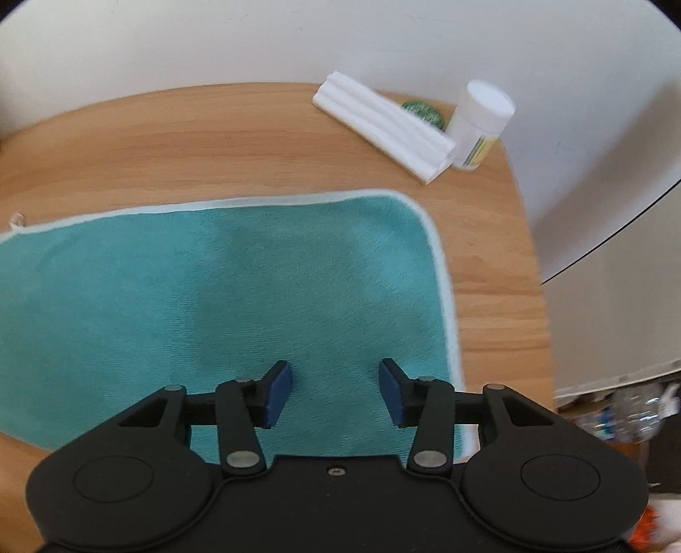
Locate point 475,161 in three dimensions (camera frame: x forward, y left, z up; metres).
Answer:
(0.233, -0.120, 0.113)

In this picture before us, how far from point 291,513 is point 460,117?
26.1 cm

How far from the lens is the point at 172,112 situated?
0.762 feet

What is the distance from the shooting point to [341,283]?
0.19 m

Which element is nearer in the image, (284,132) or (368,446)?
(368,446)

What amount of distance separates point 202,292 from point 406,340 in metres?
0.13

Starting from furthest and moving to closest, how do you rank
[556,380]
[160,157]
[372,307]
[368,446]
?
[556,380] > [160,157] > [372,307] > [368,446]

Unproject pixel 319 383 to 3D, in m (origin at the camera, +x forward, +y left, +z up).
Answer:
(0.172, 0.009, -0.051)

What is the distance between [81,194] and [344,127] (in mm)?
238

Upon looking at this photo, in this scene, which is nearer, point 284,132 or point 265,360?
point 265,360

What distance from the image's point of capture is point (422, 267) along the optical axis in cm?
20.1

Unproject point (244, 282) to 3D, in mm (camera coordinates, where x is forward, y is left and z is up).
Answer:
(187, 55, 7)

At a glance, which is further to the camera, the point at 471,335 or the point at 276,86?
the point at 276,86

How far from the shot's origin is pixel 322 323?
0.602 ft

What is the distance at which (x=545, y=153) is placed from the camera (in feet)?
1.01

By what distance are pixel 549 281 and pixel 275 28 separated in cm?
48.6

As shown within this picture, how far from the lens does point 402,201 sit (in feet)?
0.70

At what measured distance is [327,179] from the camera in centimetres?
22.0

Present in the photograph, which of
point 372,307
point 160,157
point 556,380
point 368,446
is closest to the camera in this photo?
point 368,446

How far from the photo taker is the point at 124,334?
0.546 feet

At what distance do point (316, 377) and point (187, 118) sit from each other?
0.809 feet

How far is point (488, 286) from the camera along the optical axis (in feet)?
0.68

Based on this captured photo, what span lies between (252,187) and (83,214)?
0.15 meters
